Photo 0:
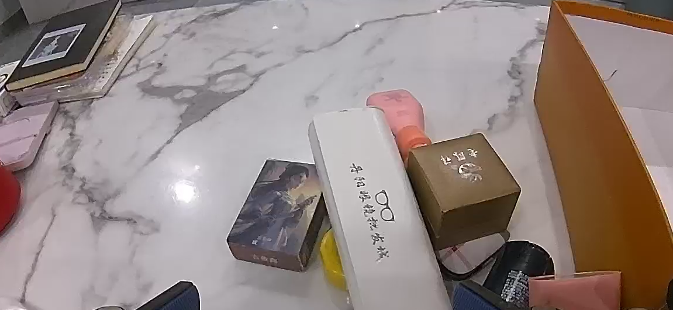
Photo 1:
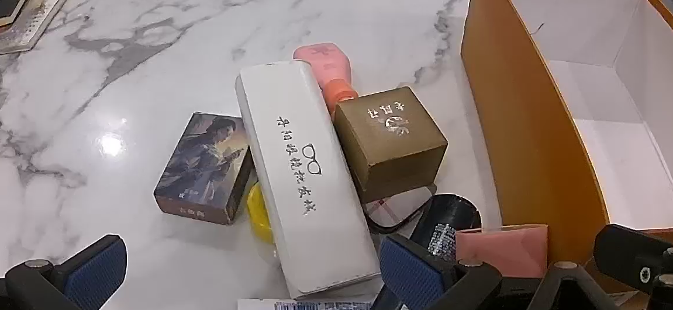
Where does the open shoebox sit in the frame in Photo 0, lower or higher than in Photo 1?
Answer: Lower
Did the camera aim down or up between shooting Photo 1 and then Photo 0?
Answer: Up
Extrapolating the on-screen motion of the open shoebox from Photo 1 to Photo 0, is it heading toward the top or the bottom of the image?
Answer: The bottom
